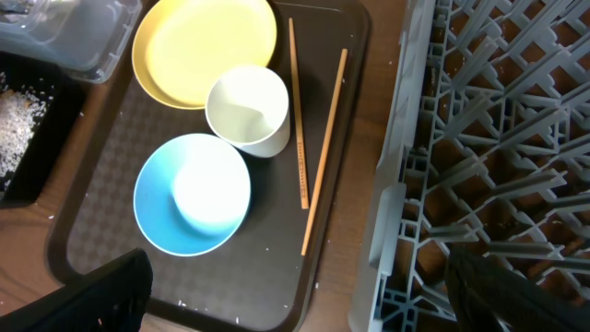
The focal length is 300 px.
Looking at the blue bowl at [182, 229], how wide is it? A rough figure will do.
approx. 0.11 m

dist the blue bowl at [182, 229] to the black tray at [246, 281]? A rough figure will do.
approx. 0.09 m

